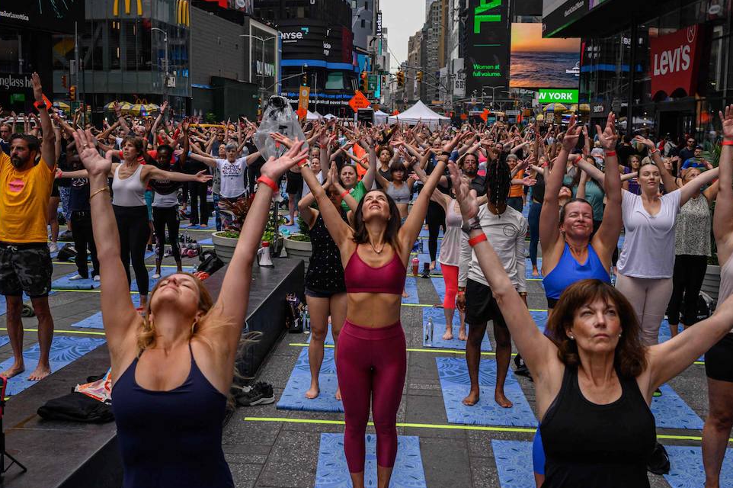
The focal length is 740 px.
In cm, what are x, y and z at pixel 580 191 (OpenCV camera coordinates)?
(279, -69, 964)

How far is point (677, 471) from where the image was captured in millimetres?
5731

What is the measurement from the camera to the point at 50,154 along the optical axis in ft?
22.9

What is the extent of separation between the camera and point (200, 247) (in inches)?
560

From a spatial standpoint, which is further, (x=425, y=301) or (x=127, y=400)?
(x=425, y=301)

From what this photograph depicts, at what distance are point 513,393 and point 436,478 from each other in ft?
6.70

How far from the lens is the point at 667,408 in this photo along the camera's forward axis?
23.3 feet

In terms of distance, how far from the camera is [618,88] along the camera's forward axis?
36.0 m

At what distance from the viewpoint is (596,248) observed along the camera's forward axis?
5.45m

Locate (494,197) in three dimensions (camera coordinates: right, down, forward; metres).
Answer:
(1.18, -0.44, 6.85)

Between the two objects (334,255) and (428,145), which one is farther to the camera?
(428,145)

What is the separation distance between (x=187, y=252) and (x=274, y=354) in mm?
5772

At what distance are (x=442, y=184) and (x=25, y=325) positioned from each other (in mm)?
6173

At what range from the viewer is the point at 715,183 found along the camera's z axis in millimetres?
8450

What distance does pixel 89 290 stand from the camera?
441 inches

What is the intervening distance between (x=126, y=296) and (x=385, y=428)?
2298mm

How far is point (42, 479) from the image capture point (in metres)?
3.75

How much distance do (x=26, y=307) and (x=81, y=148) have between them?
677cm

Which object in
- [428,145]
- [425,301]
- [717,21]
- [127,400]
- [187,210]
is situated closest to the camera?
[127,400]

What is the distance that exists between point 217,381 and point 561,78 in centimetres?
6924

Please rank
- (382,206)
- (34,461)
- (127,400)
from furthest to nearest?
(382,206) → (34,461) → (127,400)

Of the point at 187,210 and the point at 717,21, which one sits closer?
the point at 187,210

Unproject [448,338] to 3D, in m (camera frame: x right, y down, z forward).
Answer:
(1.02, 1.17, 9.30)
